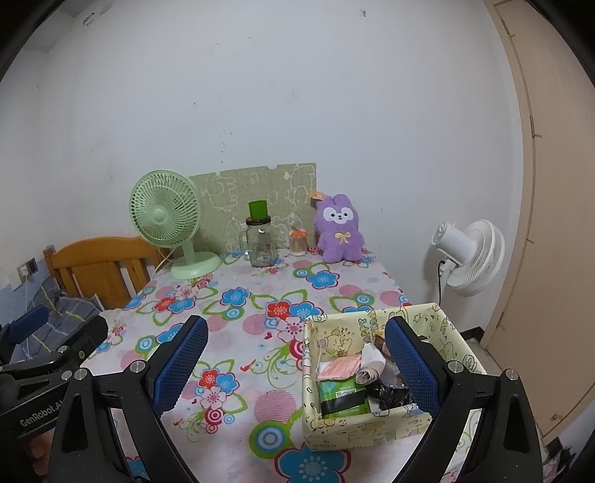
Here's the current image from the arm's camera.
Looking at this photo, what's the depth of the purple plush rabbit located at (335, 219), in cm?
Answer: 65.7 cm, roughly.
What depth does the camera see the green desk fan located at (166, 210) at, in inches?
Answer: 19.6 in, roughly.
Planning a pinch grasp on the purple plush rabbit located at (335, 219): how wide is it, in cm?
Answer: Just about 12.1 cm.
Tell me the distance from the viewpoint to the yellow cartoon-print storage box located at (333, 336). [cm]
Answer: 29.5 cm or so.
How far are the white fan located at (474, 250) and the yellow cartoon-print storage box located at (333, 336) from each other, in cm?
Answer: roughly 64.2 cm
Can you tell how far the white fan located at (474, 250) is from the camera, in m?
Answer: It's 0.601 m away.
